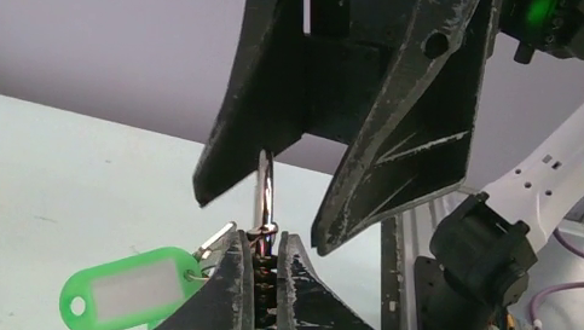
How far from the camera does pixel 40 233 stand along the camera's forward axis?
555 millimetres

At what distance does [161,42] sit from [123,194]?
0.258m

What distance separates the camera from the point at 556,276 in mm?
678

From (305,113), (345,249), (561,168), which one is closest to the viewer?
(305,113)

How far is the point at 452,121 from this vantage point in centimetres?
20.6

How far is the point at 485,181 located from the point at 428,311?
0.330 m

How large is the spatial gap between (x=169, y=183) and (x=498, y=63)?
47.4 centimetres

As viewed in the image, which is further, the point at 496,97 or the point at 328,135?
the point at 496,97

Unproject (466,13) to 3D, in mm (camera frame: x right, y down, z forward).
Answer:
(58, -50, 176)

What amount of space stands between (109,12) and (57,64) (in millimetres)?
133

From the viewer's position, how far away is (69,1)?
76.8 cm

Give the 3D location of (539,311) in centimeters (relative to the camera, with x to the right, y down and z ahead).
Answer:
(29.0, 17.2, 61.2)

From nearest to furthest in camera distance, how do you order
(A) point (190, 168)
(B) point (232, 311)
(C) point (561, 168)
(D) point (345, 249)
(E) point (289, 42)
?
(B) point (232, 311)
(E) point (289, 42)
(C) point (561, 168)
(D) point (345, 249)
(A) point (190, 168)

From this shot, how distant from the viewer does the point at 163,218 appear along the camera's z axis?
62.1 centimetres

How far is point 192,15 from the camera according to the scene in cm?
75.3

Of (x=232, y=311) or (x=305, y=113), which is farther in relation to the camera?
(x=305, y=113)

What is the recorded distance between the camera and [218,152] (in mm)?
208

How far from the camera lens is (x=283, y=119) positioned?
240 millimetres

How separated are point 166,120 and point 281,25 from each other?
0.651 metres

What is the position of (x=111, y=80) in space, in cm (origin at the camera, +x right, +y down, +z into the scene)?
(-28.7, -13.4, 82.0)

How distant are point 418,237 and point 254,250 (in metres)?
0.597

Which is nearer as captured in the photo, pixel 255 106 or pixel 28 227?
pixel 255 106

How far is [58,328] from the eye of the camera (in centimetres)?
45.9
